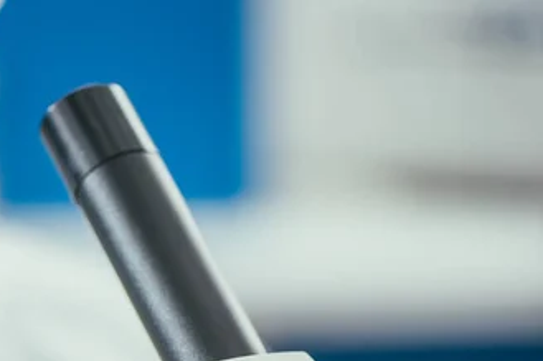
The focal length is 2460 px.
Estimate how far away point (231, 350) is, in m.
0.727
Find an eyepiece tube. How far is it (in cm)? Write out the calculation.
Pixel: (147, 231)
Opposite edges: (71, 93), (217, 360)
Apparent span = sqrt((217 - 71)^2 + (360 - 93)^2) = 304 px
True span: about 9.3 cm
Depth = focal length * true span / apparent span = 2460 * 9.3 / 304 = 75.3 cm
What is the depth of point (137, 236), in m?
0.750
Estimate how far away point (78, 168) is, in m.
0.776
